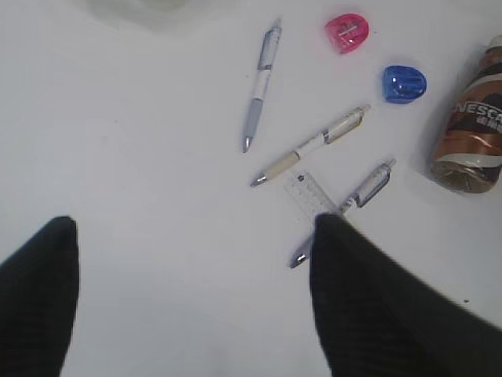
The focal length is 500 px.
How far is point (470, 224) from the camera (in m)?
0.491
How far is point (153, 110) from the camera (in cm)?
50.0
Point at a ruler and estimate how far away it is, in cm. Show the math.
Location: (304, 189)
Edges: (298, 204), (320, 188)
Span in pixels = sqrt((320 - 298)^2 + (204 - 188)^2) = 27 px
True span: about 2.7 cm
Depth = focal length * true span / span in pixels = 500 * 2.7 / 27 = 50.0 cm
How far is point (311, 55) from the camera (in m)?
0.528
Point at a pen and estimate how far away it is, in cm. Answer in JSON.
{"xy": [272, 37], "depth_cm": 52.2}
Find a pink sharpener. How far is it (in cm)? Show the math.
Location: (347, 30)
Edges: (332, 41), (366, 22)
Span in pixels = sqrt((366 - 332)^2 + (41 - 22)^2) = 39 px
True span: about 3.9 cm
Depth = focal length * true span / span in pixels = 500 * 3.9 / 39 = 50.0 cm
